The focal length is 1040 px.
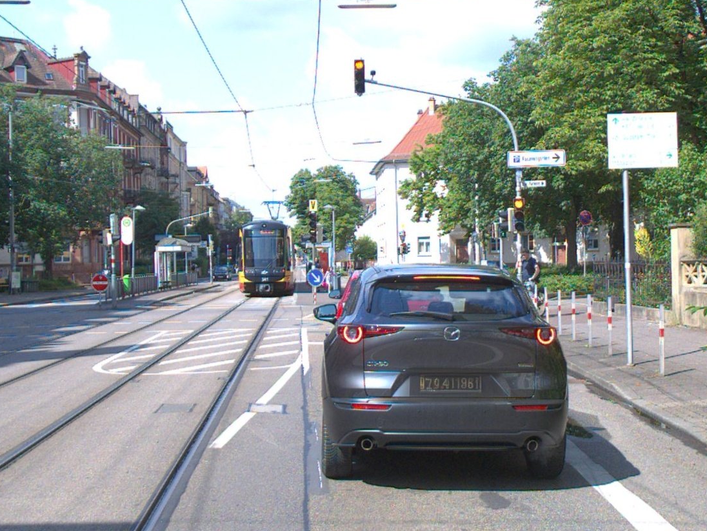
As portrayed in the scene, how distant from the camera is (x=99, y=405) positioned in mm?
11938

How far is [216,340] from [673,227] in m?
9.91

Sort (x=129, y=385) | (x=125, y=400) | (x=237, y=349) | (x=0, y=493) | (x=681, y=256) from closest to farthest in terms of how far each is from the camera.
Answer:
(x=0, y=493) → (x=125, y=400) → (x=129, y=385) → (x=237, y=349) → (x=681, y=256)

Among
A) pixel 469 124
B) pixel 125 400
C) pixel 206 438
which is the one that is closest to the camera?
pixel 206 438

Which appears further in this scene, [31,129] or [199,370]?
[31,129]

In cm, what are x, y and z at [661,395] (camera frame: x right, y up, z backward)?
(373, -149, -1248)

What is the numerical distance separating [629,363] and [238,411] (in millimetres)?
6666

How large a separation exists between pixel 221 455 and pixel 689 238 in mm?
15605

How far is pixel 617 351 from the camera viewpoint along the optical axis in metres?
17.2

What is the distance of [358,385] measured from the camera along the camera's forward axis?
7029mm

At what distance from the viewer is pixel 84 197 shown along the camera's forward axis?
6989 centimetres

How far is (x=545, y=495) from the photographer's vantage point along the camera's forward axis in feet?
23.2

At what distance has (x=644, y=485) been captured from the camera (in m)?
7.52

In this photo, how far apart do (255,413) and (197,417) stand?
62 cm

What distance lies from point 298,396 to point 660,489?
232 inches

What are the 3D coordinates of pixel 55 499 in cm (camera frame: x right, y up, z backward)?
(-198, -148, -701)

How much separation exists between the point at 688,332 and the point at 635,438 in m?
11.1

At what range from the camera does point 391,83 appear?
1057 inches

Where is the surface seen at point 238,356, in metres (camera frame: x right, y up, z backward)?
(-1.94, -1.46, -17.76)

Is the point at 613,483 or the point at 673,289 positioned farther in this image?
the point at 673,289

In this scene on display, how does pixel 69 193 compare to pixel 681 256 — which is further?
pixel 69 193

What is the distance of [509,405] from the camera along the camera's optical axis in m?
7.00

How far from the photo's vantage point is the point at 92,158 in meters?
69.6
